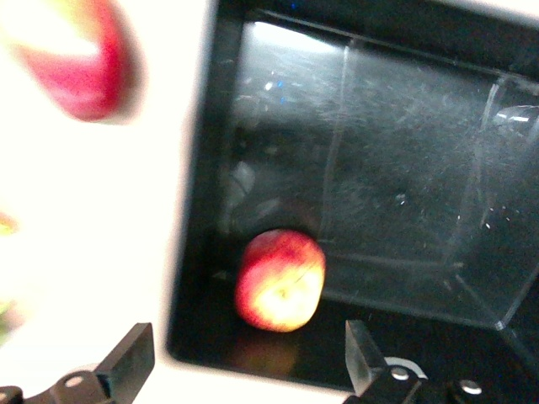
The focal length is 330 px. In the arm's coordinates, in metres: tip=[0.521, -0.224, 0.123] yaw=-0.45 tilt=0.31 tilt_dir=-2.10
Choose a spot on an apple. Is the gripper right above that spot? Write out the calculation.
Apple: at (280, 279)
Spot straight below the gripper: (261, 241)
Error right in the image ≈ 0.014 m
Error up in the image ≈ -0.017 m
Image right, in the arm's axes = (cos(yaw), sin(yaw)) = (cos(-0.45), sin(-0.45)) = (0.900, -0.435)
Image up, in the arm's axes = (-sin(yaw), cos(yaw)) = (0.435, 0.900)
Move = error right · image right + error up · image up = 0.014 · (0.900, -0.435) + (-0.017) · (0.435, 0.900) = (0.005, -0.021) m
Target = tip + move = (0.521, -0.224) + (0.005, -0.021) = (0.526, -0.245) m
Length of the move = √(0.005² + (-0.021)²) = 0.022 m
Lined up (within 0.02 m)? 0.022 ≥ 0.02, so no
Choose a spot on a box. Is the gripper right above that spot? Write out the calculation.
Box: at (403, 168)
Spot straight below the gripper: (261, 241)
Error right in the image ≈ 0.116 m
Error up in the image ≈ 0.044 m
Image right, in the arm's axes = (cos(yaw), sin(yaw)) = (cos(-0.45), sin(-0.45)) = (0.900, -0.435)
Image up, in the arm's axes = (-sin(yaw), cos(yaw)) = (0.435, 0.900)
Move = error right · image right + error up · image up = 0.116 · (0.900, -0.435) + 0.044 · (0.435, 0.900) = (0.124, -0.011) m
Target = tip + move = (0.521, -0.224) + (0.124, -0.011) = (0.645, -0.235) m
Length of the move = √(0.124² + (-0.011)²) = 0.124 m
Lined up (within 0.02 m)? 0.124 ≥ 0.02, so no
